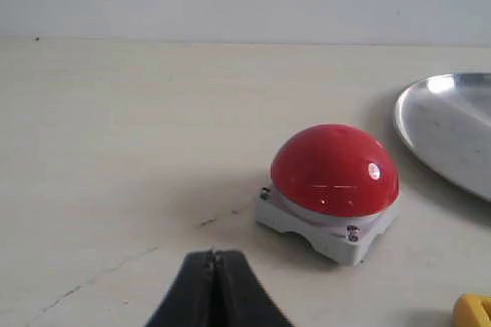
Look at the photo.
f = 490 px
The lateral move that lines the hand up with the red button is 8.0 cm right.
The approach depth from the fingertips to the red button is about 19.3 cm.
